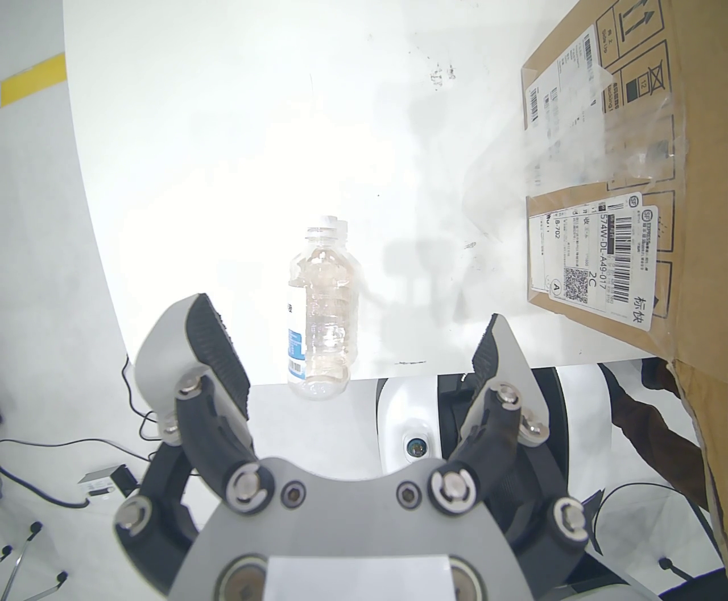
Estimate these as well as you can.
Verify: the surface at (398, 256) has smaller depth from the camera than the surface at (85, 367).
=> Yes
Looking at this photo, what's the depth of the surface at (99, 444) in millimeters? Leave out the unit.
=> 1144
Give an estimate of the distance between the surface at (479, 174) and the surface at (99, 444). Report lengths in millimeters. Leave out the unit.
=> 1725
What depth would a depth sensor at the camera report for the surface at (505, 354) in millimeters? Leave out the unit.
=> 103
